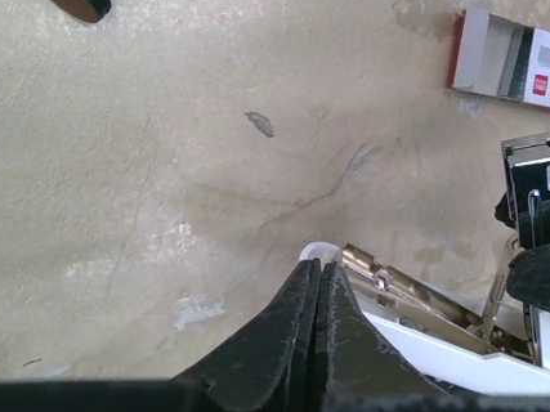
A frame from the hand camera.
am i right that the surface at (27,22) is further from camera than the surface at (405,84)
Return a boolean.
False
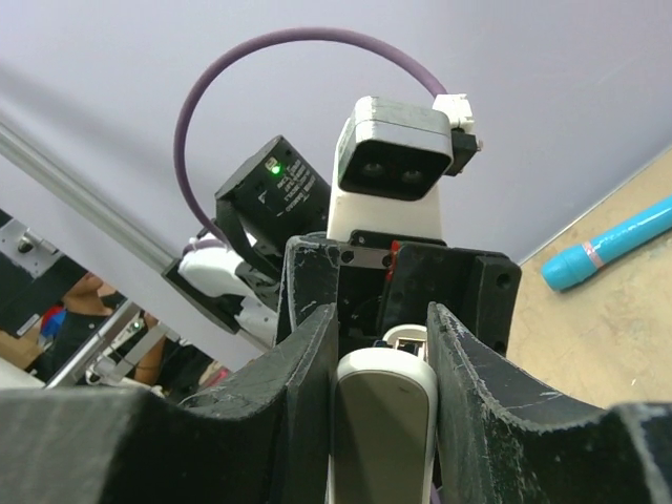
am i right that the surface at (152,348) is further from camera than the surface at (637,382)
Return a boolean.
True
